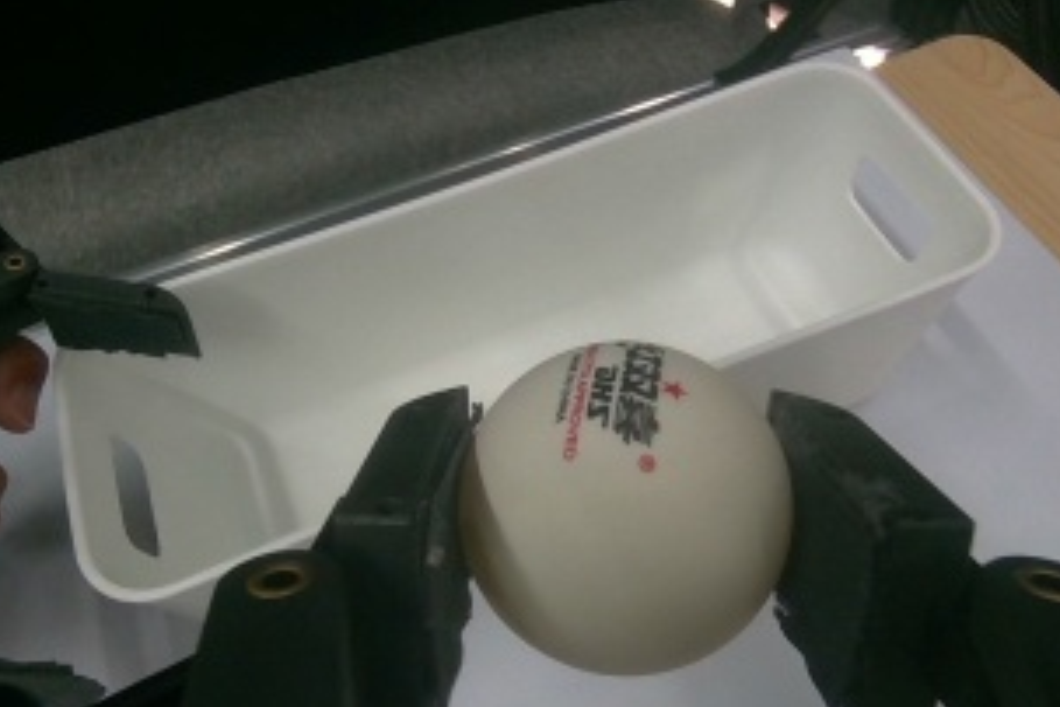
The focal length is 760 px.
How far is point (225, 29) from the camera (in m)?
1.10
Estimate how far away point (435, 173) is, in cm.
128.5
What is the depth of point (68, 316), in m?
0.21
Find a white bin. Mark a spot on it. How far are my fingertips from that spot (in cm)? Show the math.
Where the fingertips would meet: pixel (601, 456), depth ≈ 11.2 cm
White bin: pixel (760, 229), depth ≈ 33.2 cm
Ahead = object depth - fingertip depth = 33.2 - 11.2 = 22.0 cm
Right of the fingertips ≈ 8.7 cm
Down from the fingertips ≈ -8.6 cm
Straight-line distance = √(ahead² + right² + down²) = √(22.0² + 8.7² + (-8.6)²) = 25.2 cm
